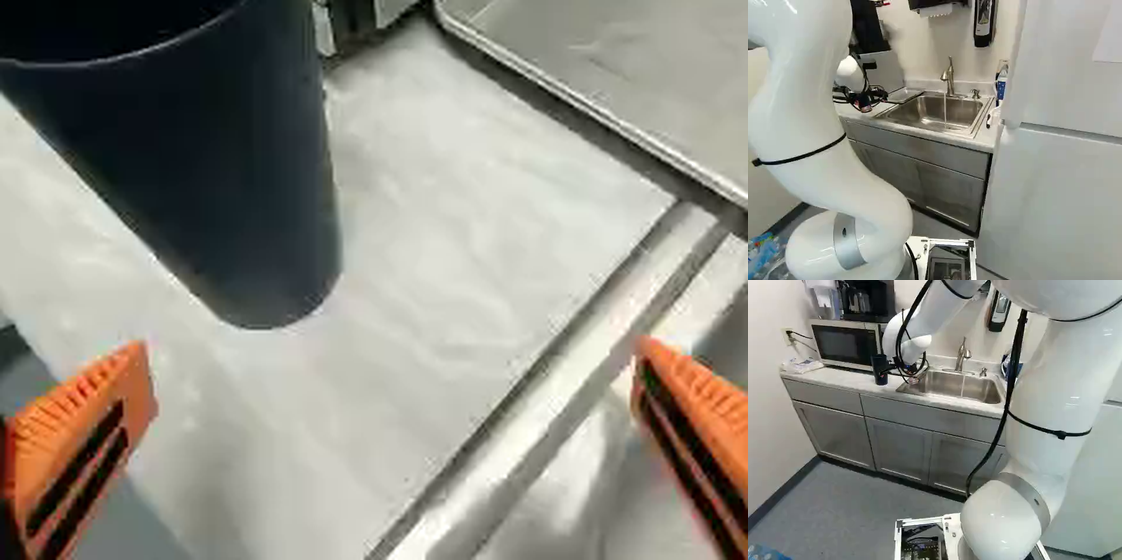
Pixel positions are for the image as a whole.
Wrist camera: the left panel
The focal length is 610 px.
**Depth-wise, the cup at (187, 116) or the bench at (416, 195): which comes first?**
the cup

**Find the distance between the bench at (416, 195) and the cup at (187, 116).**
17.1 centimeters

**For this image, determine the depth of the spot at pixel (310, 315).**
28.3 centimeters

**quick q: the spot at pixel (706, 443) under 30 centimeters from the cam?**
yes

